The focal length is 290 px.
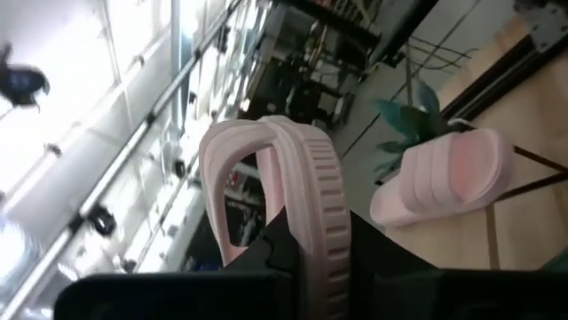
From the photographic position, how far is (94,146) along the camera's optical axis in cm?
328.0

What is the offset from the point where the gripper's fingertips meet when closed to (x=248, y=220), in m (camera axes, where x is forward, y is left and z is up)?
(3.204, 0.443, -0.637)

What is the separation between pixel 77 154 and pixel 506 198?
369.6 centimetres

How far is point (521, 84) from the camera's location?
51.8cm

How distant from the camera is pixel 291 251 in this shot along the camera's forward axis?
0.067 metres

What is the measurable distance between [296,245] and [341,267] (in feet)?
0.039

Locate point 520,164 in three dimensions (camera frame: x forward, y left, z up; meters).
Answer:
(0.464, -0.382, -0.003)

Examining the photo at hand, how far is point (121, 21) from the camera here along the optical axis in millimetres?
2933

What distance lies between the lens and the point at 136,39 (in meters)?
3.266

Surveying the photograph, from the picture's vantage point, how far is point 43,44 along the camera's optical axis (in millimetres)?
2274

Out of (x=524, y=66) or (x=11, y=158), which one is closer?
(x=524, y=66)

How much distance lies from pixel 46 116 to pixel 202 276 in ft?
11.083

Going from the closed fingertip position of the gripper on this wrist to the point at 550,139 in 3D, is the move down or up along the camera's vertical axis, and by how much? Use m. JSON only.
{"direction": "up", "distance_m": 0.055}

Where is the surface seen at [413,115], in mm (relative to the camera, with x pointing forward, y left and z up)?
(477, -211, 79)

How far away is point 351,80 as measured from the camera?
4563 mm

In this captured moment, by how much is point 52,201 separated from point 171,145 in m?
1.855

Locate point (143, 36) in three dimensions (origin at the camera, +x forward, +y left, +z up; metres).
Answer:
(3.367, 1.692, 1.486)

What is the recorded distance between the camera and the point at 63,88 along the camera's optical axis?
8.638 ft

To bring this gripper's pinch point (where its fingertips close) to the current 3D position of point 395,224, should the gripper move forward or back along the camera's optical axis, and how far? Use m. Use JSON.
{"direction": "forward", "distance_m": 0.342}

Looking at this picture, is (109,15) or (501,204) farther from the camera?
(109,15)

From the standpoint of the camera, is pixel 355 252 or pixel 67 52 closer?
pixel 355 252

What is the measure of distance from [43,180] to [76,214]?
0.786m

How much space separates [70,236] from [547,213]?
2904 millimetres

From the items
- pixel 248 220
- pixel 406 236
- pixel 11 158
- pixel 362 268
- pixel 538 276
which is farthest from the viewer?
pixel 248 220

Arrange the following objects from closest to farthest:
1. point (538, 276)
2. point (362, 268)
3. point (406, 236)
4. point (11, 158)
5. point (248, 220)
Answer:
point (538, 276), point (362, 268), point (406, 236), point (11, 158), point (248, 220)

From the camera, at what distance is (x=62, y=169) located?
2.935 meters

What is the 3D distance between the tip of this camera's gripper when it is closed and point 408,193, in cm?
30.8
